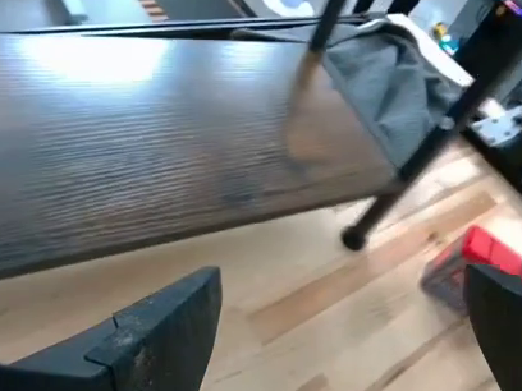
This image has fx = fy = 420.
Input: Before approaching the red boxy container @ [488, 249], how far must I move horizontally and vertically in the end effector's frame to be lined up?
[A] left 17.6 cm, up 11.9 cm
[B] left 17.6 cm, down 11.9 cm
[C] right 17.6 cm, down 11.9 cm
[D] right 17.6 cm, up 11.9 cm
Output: [C]
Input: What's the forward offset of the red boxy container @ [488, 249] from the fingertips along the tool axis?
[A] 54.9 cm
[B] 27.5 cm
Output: [B]
